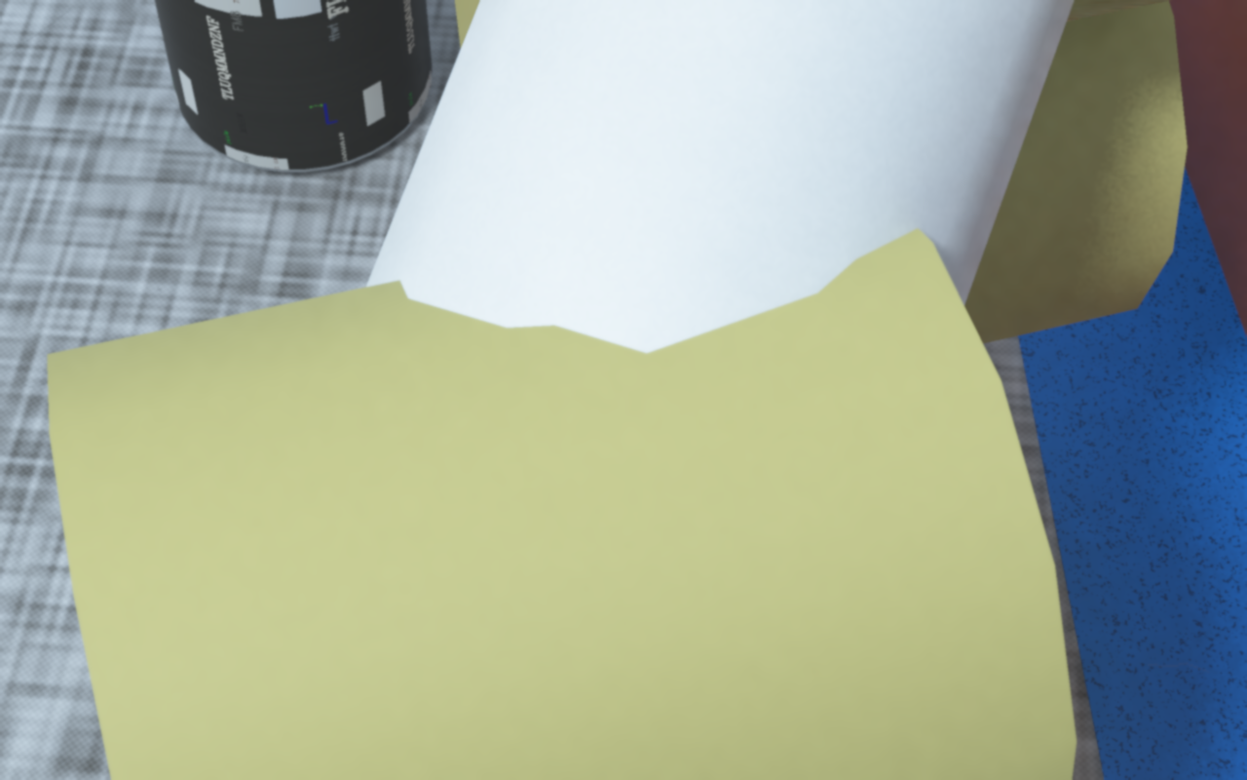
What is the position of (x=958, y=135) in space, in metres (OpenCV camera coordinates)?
(0.037, -0.028, 0.235)

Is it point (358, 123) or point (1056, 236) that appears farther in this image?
point (358, 123)

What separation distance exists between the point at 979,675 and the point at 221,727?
0.075 meters

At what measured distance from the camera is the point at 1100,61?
1.025 ft

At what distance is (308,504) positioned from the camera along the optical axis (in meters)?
0.208

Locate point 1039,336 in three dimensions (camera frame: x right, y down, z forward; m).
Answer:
(0.099, -0.013, 0.506)

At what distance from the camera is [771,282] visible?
223 mm

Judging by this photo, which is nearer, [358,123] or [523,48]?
[523,48]

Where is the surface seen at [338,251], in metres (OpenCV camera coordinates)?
(-0.070, -0.034, 0.522)

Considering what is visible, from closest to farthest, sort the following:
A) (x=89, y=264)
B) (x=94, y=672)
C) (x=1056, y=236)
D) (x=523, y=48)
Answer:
1. (x=94, y=672)
2. (x=523, y=48)
3. (x=1056, y=236)
4. (x=89, y=264)

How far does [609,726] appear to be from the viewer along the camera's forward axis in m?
0.207

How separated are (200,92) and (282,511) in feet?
1.087

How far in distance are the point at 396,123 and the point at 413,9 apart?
0.102ft

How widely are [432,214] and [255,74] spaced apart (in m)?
0.283

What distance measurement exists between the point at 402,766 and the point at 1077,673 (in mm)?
277

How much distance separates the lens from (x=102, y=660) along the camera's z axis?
7.89 inches

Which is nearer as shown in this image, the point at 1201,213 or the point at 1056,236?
the point at 1056,236

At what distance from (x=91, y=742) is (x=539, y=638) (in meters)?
0.261

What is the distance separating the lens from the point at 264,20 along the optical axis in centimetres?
49.1

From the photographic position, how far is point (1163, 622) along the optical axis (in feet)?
1.508

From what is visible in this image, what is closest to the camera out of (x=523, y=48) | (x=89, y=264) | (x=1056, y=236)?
(x=523, y=48)

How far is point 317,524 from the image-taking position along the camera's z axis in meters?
0.206

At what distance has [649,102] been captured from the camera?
225 mm
